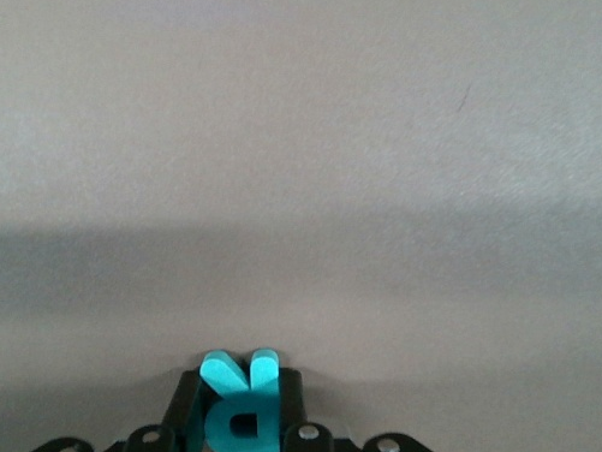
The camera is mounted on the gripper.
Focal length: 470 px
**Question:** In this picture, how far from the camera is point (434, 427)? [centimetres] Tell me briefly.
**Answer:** Close to 16.3 cm.

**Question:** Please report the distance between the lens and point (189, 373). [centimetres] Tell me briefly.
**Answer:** Looks like 15.7 cm.

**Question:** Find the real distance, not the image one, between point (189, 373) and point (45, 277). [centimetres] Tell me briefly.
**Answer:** Around 6.2 cm.

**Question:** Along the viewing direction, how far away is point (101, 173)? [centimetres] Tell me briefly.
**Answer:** About 16.0 cm.

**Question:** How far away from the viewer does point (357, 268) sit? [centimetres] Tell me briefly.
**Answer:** The camera is 16.2 cm from point (357, 268).

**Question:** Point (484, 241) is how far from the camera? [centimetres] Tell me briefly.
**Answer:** Somewhere near 16.3 cm.

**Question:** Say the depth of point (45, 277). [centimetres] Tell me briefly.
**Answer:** I'd estimate 16.0 cm.

